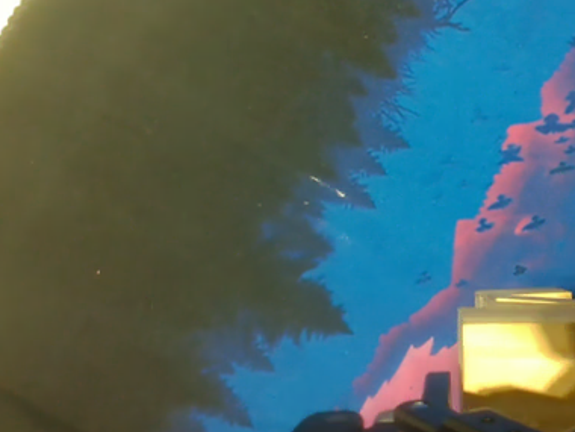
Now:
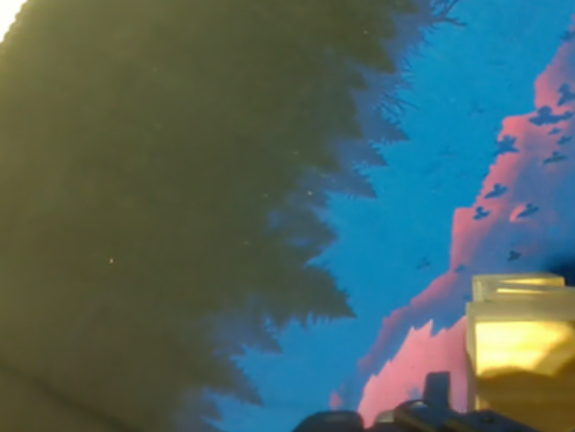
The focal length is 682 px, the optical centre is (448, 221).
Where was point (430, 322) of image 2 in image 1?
[430, 340]
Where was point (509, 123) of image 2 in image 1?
[514, 131]
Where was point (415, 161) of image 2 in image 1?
[415, 170]
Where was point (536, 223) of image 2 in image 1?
[542, 236]
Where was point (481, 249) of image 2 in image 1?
[485, 263]
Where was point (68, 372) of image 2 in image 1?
[50, 388]
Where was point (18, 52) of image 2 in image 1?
[10, 55]
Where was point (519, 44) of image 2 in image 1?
[525, 50]
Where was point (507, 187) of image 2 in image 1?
[512, 198]
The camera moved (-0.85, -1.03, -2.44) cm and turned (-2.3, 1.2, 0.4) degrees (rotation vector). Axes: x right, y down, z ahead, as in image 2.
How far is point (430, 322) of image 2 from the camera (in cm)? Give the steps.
In image 1: (430, 340)
Lens distortion: small
Without the rotation = (430, 340) rotated by (2.3, -1.2, -0.4) degrees = (417, 312)
Disparity in x = 417 - 430 = -13 px
Pixels from centre = 417 - 448 = -31 px
Depth = (focal length · move right - pixels from centre · move ahead) / disparity = (682 · (-0.85) - (-31) · (-2.44)) / (-13) = (-579.7 - 75.64) / (-13) = -655.34 / (-13) = 50.4 cm
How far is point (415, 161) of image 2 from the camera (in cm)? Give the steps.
In image 1: (415, 170)
Lens distortion: small
Without the rotation = (415, 170) rotated by (2.3, -1.2, -0.4) degrees = (400, 143)
Disparity in y = 143 - 161 = -18 px
Pixels from centre = 143 - 221 = -78 px
Depth = (focal length · move down - pixels from centre · move ahead) / disparity = (682 · (-1.03) - (-78) · (-2.44)) / (-18) = (-702.46 - 190.32) / (-18) = -892.78 / (-18) = 49.6 cm
